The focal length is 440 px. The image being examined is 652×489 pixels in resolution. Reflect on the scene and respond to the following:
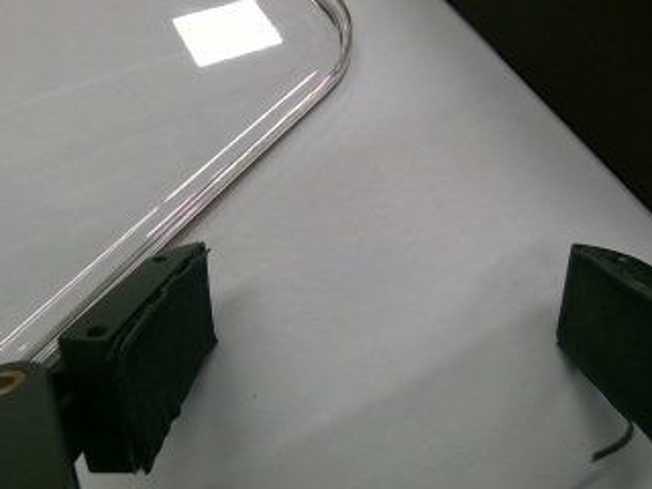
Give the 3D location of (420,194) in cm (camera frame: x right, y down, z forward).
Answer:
(3.0, -1.6, 13.7)

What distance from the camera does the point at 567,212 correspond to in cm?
13.1

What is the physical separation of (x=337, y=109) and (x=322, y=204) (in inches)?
1.57

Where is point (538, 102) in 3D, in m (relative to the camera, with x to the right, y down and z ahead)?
(0.074, -0.049, 0.150)

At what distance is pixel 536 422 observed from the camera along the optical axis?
106 mm

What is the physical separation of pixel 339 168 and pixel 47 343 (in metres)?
0.10

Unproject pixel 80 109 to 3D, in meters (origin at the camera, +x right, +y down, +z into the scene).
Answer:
(-0.087, -0.048, 0.161)

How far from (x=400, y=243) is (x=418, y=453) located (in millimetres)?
56

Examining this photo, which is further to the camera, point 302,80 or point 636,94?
point 302,80

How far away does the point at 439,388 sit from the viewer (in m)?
0.11

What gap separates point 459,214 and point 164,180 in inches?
3.71

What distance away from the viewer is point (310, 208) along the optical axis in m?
0.14

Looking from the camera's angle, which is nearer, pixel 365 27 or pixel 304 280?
pixel 304 280

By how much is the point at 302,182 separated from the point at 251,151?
2.1 centimetres

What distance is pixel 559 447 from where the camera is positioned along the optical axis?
103mm

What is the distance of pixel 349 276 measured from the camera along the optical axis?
0.414ft

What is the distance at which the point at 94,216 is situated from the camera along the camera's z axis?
0.459 ft

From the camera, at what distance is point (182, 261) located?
0.09 meters

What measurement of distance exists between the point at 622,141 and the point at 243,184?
4.53 inches

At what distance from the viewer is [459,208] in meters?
0.13
